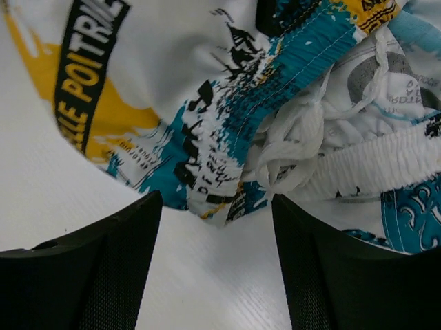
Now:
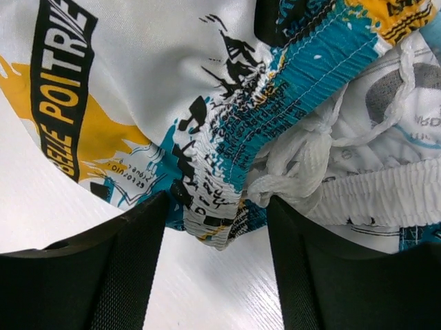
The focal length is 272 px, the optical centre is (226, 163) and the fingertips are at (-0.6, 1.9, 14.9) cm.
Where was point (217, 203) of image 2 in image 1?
[219, 180]
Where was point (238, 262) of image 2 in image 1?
[238, 244]
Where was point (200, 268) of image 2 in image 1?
[202, 247]
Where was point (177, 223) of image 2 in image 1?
[180, 203]
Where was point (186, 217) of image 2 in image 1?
[189, 197]
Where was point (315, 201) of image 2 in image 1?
[308, 176]
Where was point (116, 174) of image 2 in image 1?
[123, 151]
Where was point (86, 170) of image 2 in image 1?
[96, 148]
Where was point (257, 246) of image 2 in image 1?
[255, 228]
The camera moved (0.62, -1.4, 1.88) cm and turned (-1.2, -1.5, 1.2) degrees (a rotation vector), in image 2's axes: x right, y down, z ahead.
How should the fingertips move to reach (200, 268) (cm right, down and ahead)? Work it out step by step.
In image 1: (202, 247)
Lens distortion: small
With the camera's turn undone = (202, 247) rotated by (1.2, 1.5, -1.2) degrees = (211, 241)
Parallax in y = 241 - 268 = -27 px
Pixels from centre = 241 - 163 = 78 px
Depth = (focal length * move down - pixels from centre * move ahead) / parallax = (272 * (-1.4) - 78 * 1.88) / (-27) = (-380.8 - 146.64) / (-27) = -527.44 / (-27) = 19.5 cm
Right of the camera = (x - centre x) * depth / focal length = (200 - 226) * 19.5 / 272 = -1.9 cm
Down from the camera = (y - centre y) * depth / focal length = (268 - 163) * 19.5 / 272 = 7.5 cm
Offset = (right, down, depth) - fingertips = (-1.9, 7.5, 19.5) - (-0.6, 1.9, 14.9) = (-1.3, 5.6, 4.6) cm
Would the fingertips close on that exact spot? no
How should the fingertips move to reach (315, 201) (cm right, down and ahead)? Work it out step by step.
In image 1: (308, 176)
Lens distortion: small
With the camera's turn undone = (308, 176) rotated by (1.2, 1.5, -1.2) degrees = (316, 169)
Parallax in y = 169 - 201 = -32 px
Pixels from centre = 169 - 163 = 6 px
Depth = (focal length * move down - pixels from centre * move ahead) / parallax = (272 * (-1.4) - 6 * 1.88) / (-32) = (-380.8 - 11.28) / (-32) = -392.08 / (-32) = 12.3 cm
Right of the camera = (x - centre x) * depth / focal length = (315 - 226) * 12.3 / 272 = 4.0 cm
Down from the camera = (y - centre y) * depth / focal length = (201 - 163) * 12.3 / 272 = 1.7 cm
Offset = (right, down, depth) - fingertips = (4.0, 1.7, 12.3) - (-0.6, 1.9, 14.9) = (4.6, -0.2, -2.6) cm
Would the fingertips close on that exact spot? no
